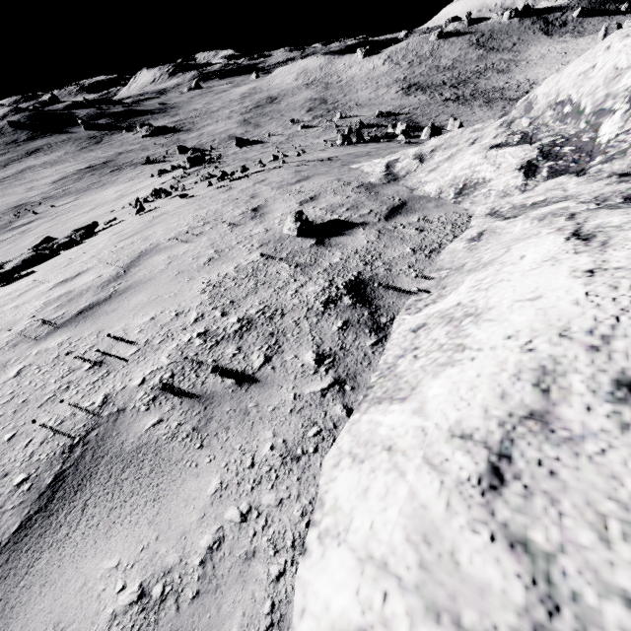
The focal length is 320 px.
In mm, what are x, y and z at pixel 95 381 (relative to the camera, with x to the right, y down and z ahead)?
(-1606, 478, 2299)

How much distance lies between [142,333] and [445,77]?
8645 cm

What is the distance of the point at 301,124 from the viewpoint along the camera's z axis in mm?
49188

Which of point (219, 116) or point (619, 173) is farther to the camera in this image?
point (219, 116)

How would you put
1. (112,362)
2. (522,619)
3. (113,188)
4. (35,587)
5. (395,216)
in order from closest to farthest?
(522,619)
(35,587)
(112,362)
(395,216)
(113,188)

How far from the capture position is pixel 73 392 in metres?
2.24

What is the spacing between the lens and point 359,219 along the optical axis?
429 centimetres

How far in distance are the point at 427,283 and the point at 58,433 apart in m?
2.71

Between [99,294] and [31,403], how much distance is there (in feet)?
6.61

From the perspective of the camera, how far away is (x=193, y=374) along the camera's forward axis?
6.83 ft

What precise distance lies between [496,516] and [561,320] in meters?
0.83

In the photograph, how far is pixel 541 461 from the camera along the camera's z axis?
1002 mm

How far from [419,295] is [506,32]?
115 metres

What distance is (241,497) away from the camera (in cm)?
134

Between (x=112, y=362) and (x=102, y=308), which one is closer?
(x=112, y=362)

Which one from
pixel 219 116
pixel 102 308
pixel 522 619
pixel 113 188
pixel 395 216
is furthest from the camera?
pixel 219 116

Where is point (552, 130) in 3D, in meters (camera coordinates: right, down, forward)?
(3.12, -2.43, 4.15)

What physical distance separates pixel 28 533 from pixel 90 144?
10042 centimetres

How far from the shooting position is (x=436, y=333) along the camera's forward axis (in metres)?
1.72

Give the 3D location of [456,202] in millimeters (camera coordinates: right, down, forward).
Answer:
(1878, -1498, 4188)

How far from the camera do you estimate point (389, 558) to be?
98 cm

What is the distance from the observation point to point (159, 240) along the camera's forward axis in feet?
18.4

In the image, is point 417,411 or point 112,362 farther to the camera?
point 112,362
